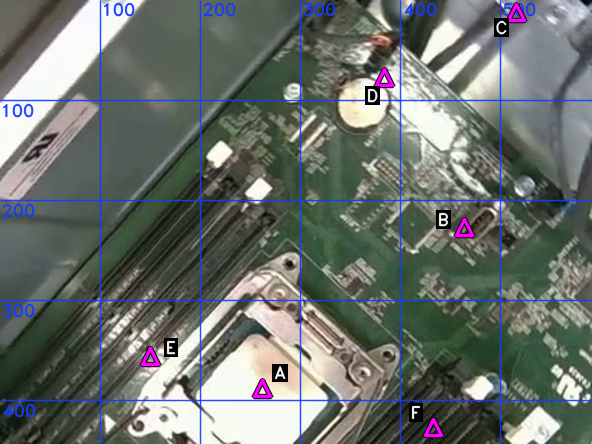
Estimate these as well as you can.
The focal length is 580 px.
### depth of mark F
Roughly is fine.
Roughly 0.24 meters from the viewpoint.

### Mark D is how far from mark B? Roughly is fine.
I get 0.07 meters.

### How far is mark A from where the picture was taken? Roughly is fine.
Close to 0.23 meters.

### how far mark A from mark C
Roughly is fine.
Somewhere around 0.19 meters.

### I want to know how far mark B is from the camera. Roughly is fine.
About 0.23 meters from the camera.

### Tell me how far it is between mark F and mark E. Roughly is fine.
About 0.12 meters apart.

